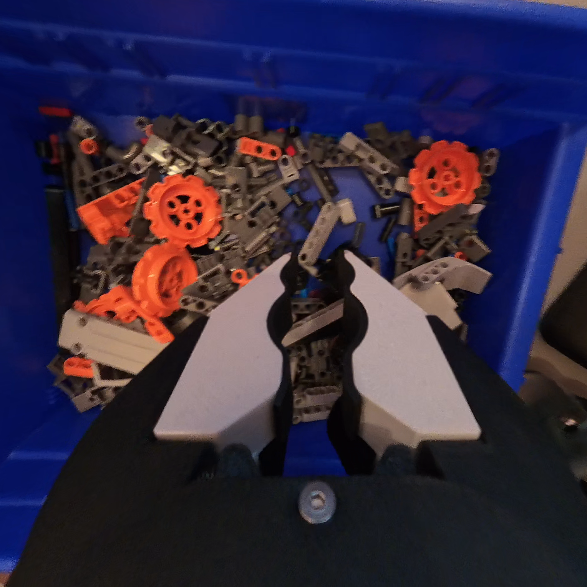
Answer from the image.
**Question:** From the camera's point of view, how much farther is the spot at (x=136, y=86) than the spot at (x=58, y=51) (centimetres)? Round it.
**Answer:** 2 centimeters

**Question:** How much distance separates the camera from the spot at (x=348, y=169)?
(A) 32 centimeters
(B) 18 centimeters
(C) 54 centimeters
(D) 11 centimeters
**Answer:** B

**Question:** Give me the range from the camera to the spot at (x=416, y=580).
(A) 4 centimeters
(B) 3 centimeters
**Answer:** A

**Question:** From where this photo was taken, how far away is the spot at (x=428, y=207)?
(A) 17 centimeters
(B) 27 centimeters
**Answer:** A

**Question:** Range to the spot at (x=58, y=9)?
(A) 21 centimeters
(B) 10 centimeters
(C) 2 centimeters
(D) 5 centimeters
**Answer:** B

